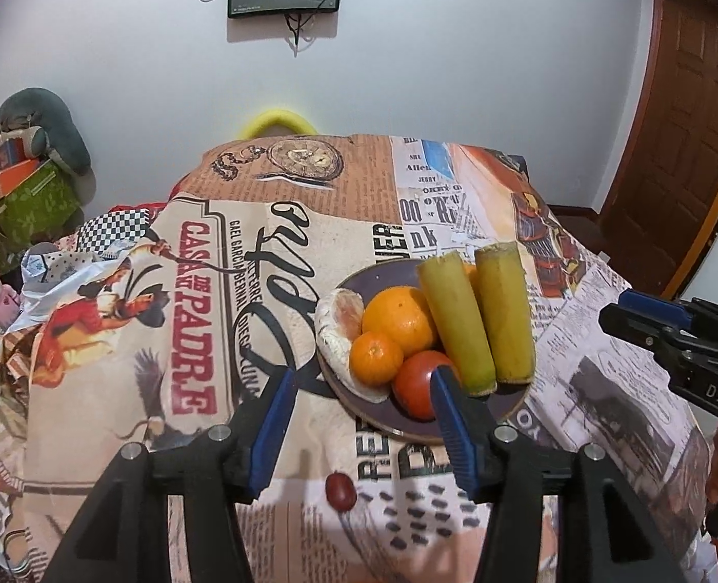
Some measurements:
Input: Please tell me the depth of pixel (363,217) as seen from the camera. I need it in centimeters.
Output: 43.4
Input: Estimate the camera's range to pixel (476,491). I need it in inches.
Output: 2.5
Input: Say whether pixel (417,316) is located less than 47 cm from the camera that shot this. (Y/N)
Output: Y
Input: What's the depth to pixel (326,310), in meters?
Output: 0.248
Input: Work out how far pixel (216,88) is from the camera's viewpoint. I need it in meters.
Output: 0.941
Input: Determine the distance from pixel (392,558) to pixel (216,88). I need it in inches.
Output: 53.6
